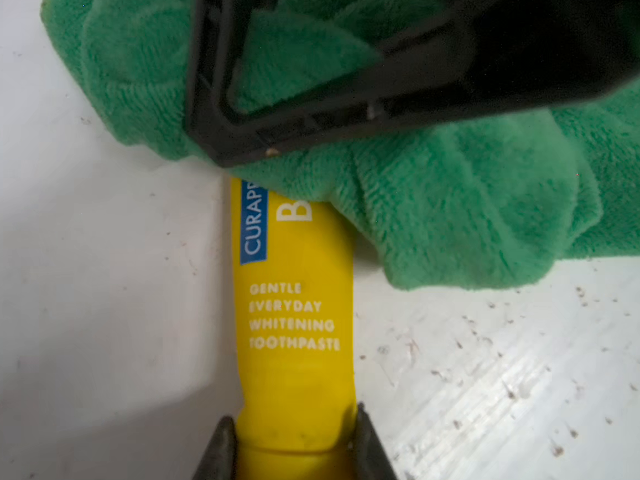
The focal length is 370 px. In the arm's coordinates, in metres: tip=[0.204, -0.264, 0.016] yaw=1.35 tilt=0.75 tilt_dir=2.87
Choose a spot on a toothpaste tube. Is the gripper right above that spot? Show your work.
Toothpaste tube: pixel (296, 308)
Spot straight below the gripper: (284, 431)
Error right in the image ≈ 0.003 m
Error up in the image ≈ 0.028 m
Image right, in the arm's axes = (cos(yaw), sin(yaw)) = (cos(1.35), sin(1.35)) = (0.219, 0.976)
Image up, in the arm's axes = (-sin(yaw), cos(yaw)) = (-0.976, 0.219)
Move = error right × image right + error up × image up = 0.003 × (0.219, 0.976) + 0.028 × (-0.976, 0.219) = (-0.027, 0.009) m
New position = tip + move = (0.204, -0.264) + (-0.027, 0.009) = (0.177, -0.255) m
Distance to move = √((-0.027)² + 0.009²) = 0.028 m
Lined up (within 0.02 m)? 0.028 ≥ 0.02, so no
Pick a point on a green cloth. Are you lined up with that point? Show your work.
Green cloth: pixel (474, 200)
Spot straight below the gripper: (284, 431)
Error right in the image ≈ 0.039 m
Error up in the image ≈ 0.047 m
Image right, in the arm's axes = (cos(yaw), sin(yaw)) = (cos(1.35), sin(1.35)) = (0.219, 0.976)
Image up, in the arm's axes = (-sin(yaw), cos(yaw)) = (-0.976, 0.219)
Move = error right × image right + error up × image up = 0.039 × (0.219, 0.976) + 0.047 × (-0.976, 0.219) = (-0.037, 0.048) m
New position = tip + move = (0.204, -0.264) + (-0.037, 0.048) = (0.167, -0.216) m
Distance to move = √((-0.037)² + 0.048²) = 0.061 m
Lined up (within 0.02 m)? 0.061 ≥ 0.02, so no
